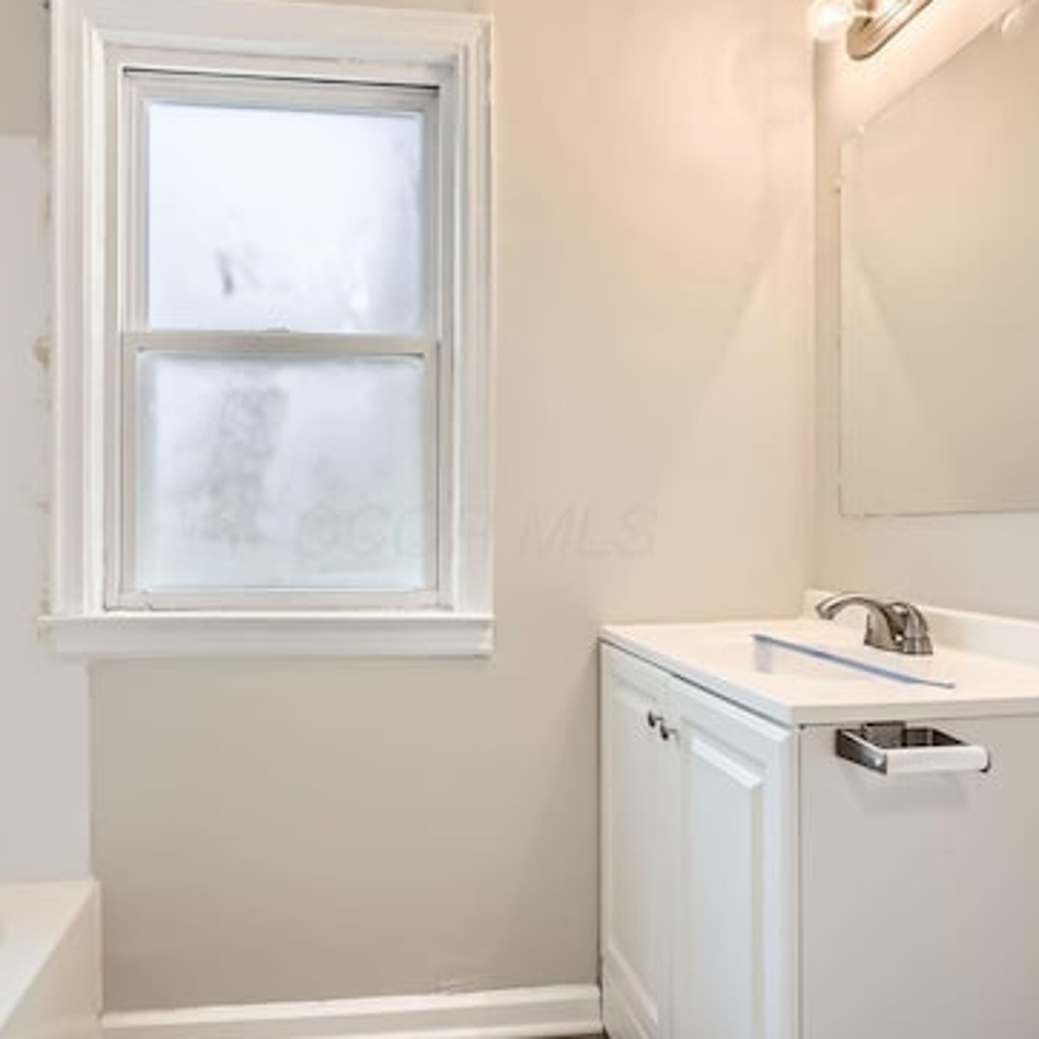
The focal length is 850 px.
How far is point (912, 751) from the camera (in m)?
1.00
